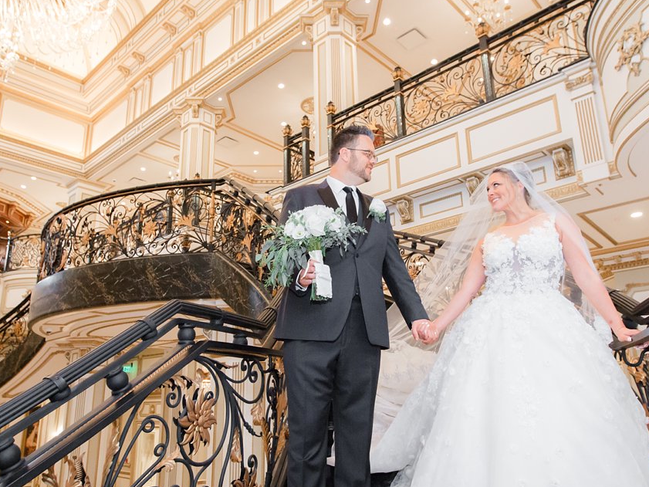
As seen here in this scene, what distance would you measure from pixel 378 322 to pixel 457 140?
449 centimetres

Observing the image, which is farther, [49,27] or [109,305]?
[49,27]

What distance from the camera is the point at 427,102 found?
22.7ft

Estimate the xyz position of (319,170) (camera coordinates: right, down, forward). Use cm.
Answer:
(-6, -111, 764)

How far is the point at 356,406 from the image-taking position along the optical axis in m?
1.96

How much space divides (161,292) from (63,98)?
11748 millimetres

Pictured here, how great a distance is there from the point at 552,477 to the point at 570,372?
42 centimetres

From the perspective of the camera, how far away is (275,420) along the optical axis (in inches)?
98.5

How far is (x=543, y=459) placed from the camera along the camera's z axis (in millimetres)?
1565

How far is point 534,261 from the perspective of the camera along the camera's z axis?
2314 millimetres

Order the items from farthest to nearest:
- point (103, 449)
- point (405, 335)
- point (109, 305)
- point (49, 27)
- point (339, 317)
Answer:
point (103, 449) → point (49, 27) → point (109, 305) → point (405, 335) → point (339, 317)

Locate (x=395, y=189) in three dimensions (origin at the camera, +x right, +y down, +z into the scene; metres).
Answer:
(0.93, -0.69, 6.49)

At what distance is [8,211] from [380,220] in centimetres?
1741

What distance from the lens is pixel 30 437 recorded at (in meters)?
12.8

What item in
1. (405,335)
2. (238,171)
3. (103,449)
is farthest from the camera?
(238,171)

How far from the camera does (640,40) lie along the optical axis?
384 centimetres

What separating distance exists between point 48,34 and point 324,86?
4190 mm

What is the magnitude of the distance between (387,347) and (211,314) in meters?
0.79

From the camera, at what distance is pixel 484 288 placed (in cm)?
248

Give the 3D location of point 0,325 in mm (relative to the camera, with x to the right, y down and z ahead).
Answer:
(-5759, 1470, 8936)

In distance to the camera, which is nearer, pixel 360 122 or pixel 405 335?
pixel 405 335

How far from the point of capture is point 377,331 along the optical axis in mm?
2022

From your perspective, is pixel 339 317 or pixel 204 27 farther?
pixel 204 27
